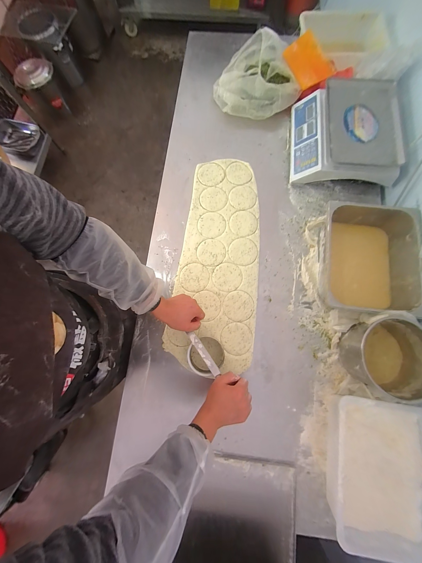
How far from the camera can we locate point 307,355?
23.15 inches

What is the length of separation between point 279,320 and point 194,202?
501 mm

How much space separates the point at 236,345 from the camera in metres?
0.590

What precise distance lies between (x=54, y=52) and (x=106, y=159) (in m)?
0.929

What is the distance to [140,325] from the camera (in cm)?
62.3

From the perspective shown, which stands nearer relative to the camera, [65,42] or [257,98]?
[257,98]

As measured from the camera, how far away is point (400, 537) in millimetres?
443

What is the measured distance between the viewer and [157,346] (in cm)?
60.7

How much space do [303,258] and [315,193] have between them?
0.259 meters

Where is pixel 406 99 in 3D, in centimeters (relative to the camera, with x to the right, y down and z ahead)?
(67.4, -62.7, 66.3)

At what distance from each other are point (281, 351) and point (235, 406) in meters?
0.228

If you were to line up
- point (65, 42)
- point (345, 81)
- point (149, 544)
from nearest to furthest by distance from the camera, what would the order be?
point (149, 544)
point (345, 81)
point (65, 42)

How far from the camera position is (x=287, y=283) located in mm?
634

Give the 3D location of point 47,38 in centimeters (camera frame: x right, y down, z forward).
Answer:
(-134.0, -199.0, 157.0)

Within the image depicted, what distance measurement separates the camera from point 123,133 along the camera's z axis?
1.702m

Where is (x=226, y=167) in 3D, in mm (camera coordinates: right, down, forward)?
(58, -427, 721)

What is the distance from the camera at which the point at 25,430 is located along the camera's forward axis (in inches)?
7.96

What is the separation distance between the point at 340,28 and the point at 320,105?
0.413m

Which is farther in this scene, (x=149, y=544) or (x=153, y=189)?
(x=153, y=189)

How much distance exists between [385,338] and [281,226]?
1.526ft

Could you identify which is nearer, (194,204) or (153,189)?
(194,204)

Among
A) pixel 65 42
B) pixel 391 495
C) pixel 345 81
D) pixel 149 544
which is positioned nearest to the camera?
pixel 149 544

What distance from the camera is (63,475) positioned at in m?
1.180
